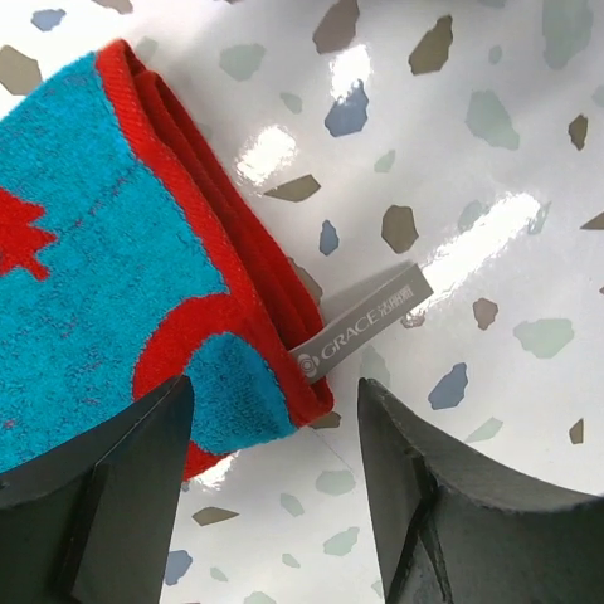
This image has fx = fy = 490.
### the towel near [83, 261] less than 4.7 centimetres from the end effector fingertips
No.

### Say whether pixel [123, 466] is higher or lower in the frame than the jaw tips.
Lower.

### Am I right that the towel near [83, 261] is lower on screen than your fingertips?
No.

